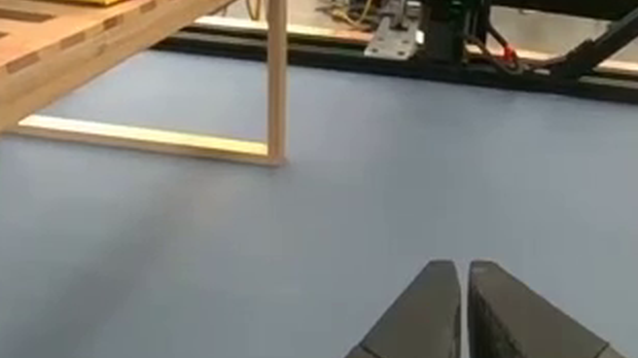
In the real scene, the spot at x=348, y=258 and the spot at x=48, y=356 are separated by 17.5 centimeters, point to point.
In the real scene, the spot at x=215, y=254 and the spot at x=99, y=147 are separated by 18.1 centimeters, point to point.
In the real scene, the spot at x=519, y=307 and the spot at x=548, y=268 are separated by 36.1 centimeters, point to point.
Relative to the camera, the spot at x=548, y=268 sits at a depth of 42.0 centimeters.
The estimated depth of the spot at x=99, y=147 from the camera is 55.6 centimeters.
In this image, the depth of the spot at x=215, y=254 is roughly 43.0 centimeters.
